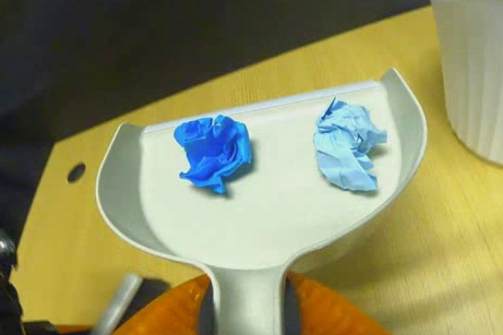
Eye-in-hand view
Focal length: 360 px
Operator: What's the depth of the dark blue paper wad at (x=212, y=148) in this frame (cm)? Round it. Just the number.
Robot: 20
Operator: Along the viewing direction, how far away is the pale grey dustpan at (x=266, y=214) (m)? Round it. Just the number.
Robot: 0.19
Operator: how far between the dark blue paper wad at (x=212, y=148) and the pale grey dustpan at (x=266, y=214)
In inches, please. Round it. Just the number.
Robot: 2
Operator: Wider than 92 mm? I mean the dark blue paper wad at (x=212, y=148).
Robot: No.
